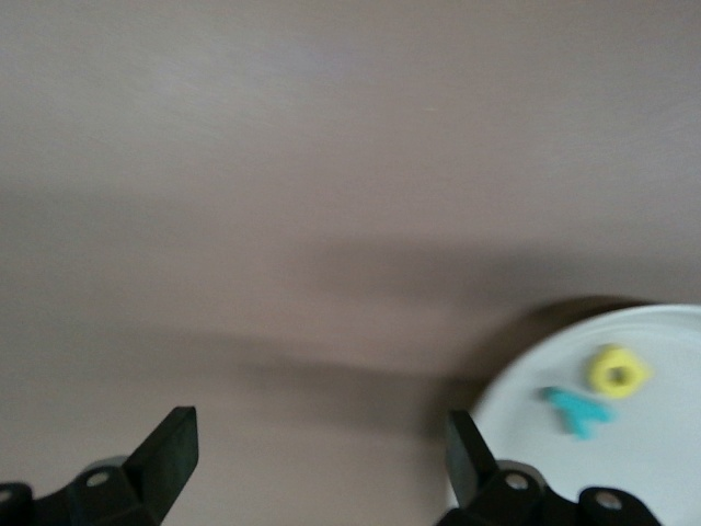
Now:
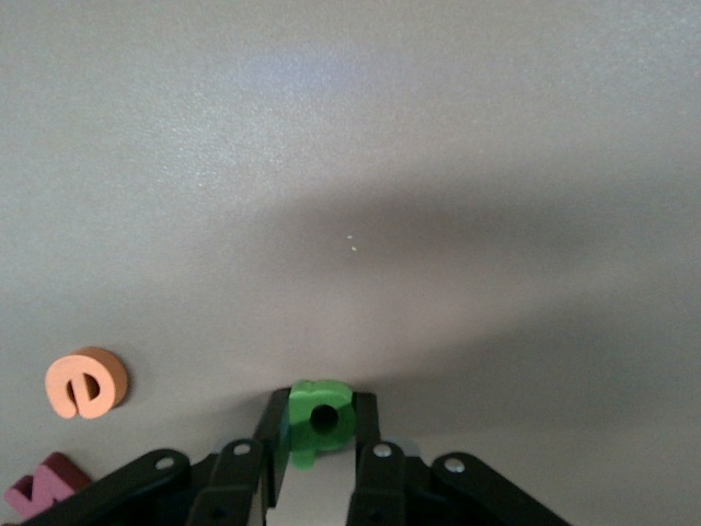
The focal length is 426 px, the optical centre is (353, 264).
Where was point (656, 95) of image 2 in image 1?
[171, 167]
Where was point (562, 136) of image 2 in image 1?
[112, 171]
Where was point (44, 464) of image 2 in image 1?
out of view
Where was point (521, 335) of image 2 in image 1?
[68, 285]
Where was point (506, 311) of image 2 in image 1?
[61, 266]
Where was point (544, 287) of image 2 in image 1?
[87, 260]
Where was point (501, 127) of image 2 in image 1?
[75, 152]
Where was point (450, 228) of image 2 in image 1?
[34, 202]
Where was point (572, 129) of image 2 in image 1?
[118, 169]
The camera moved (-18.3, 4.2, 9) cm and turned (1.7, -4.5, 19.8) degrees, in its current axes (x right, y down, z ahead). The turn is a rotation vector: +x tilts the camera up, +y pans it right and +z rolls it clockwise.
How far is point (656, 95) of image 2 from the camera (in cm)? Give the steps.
Same point in image 1: (171, 167)
Lens distortion: small
Without the rotation = (171, 167) rotated by (-1.7, 4.5, -19.8) degrees = (191, 242)
Disparity in x = 191 - 656 = -465 px
Pixels from centre = 191 - 353 = -162 px
Depth = (focal length * move right - pixels from centre * move ahead) / disparity = (426 * (-18.3) - (-162) * 9) / (-465) = (-7795.8 - (-1458)) / (-465) = -6337.8 / (-465) = 13.6 cm
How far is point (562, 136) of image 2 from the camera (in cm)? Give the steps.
Same point in image 1: (112, 171)
Lens distortion: small
Without the rotation = (112, 171) rotated by (-1.7, 4.5, -19.8) degrees = (140, 265)
Disparity in x = 140 - 562 = -422 px
Pixels from centre = 140 - 353 = -213 px
Depth = (focal length * move right - pixels from centre * move ahead) / disparity = (426 * (-18.3) - (-213) * 9) / (-422) = (-7795.8 - (-1917)) / (-422) = -5878.8 / (-422) = 13.9 cm
